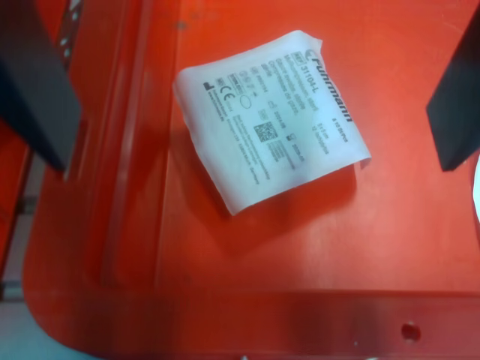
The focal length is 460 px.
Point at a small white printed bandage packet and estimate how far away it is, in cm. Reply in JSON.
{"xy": [272, 127], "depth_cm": 19.6}
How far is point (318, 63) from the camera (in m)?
0.21
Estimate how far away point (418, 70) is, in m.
0.25
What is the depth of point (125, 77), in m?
0.16
